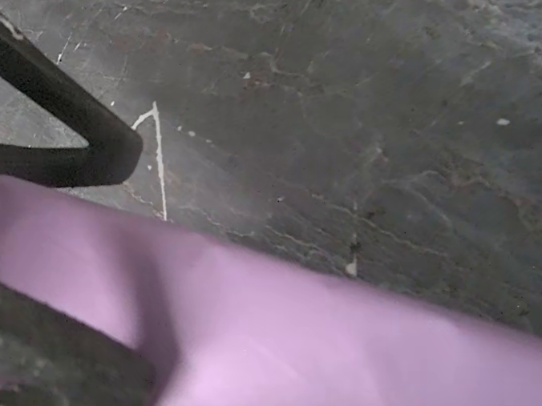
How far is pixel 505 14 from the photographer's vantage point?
243 millimetres

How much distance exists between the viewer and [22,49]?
12.9 centimetres

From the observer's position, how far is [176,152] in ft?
0.85

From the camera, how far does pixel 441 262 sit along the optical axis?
222 millimetres

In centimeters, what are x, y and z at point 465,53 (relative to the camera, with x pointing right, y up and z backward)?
(6.6, 5.3, -24.3)

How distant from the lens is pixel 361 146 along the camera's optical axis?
0.24 metres

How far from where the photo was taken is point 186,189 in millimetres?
253

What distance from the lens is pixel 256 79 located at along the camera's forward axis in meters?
0.26

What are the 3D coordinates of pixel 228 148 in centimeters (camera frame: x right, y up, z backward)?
(-2.0, 2.3, -25.4)

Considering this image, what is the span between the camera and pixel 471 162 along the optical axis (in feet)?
0.76

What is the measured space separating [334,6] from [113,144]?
146mm

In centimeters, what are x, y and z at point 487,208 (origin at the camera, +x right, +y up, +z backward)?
(6.7, -0.2, -22.4)

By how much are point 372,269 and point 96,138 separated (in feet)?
0.39

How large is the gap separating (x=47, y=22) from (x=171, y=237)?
0.25 m

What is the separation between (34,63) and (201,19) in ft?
0.52

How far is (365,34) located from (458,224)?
82 millimetres

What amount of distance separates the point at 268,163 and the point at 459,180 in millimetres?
67

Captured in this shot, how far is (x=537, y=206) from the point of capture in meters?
0.22
